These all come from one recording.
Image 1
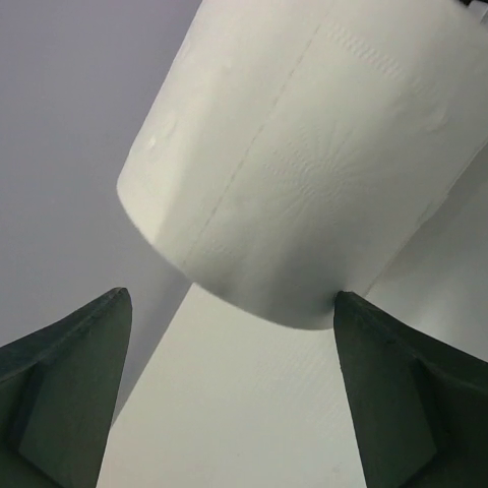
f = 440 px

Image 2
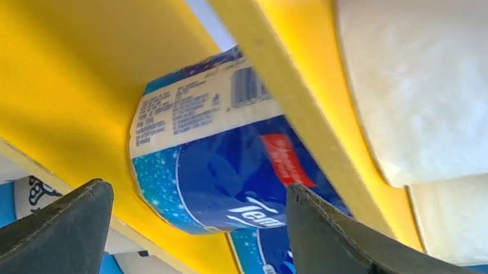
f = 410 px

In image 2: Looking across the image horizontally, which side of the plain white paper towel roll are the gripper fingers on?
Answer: Left
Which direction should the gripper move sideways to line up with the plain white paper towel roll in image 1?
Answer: Right
